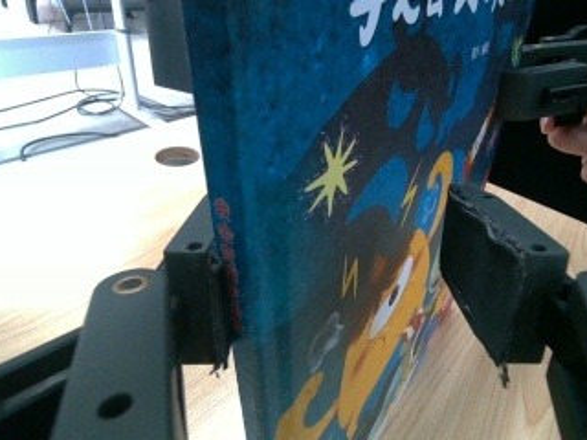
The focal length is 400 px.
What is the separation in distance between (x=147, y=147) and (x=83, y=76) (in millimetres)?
2102

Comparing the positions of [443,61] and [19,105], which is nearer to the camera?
[443,61]

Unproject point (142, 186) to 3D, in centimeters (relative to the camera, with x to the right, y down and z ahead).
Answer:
(-15.3, -3.4, 41.6)

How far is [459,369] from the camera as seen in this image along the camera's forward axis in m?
0.263

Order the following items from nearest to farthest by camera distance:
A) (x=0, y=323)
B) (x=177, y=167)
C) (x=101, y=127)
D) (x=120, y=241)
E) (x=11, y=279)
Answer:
(x=0, y=323) < (x=11, y=279) < (x=120, y=241) < (x=177, y=167) < (x=101, y=127)

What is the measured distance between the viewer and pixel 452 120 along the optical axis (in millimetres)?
139

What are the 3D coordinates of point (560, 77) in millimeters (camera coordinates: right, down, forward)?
(126, -67, 177)

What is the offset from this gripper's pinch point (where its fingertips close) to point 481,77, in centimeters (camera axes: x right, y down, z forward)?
(5.8, -6.0, 4.5)

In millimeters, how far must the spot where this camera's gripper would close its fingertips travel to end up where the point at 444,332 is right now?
217

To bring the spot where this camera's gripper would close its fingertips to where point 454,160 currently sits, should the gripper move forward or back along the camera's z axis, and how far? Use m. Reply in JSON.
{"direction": "forward", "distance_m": 0.046}

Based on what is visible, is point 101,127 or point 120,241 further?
point 101,127

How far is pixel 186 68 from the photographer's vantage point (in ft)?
6.414

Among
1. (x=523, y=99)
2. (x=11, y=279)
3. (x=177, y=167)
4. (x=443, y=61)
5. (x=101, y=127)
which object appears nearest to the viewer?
(x=443, y=61)

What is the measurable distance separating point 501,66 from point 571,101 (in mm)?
38

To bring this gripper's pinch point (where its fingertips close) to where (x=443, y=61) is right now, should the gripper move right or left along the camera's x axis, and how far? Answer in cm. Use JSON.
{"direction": "right", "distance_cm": 2.4}

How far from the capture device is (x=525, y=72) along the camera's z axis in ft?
0.577

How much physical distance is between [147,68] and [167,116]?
60.9cm

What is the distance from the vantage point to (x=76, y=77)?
85.92 inches

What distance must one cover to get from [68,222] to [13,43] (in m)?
1.627

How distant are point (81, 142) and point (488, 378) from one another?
1892 millimetres

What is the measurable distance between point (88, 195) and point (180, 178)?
0.087 metres

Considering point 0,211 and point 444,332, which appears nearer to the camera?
point 444,332

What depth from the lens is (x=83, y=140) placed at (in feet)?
5.864

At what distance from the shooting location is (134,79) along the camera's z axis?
1.997m

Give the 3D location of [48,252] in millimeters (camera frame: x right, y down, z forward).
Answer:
(-194, 26, 331)

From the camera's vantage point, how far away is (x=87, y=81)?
7.309 feet

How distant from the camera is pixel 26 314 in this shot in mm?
280
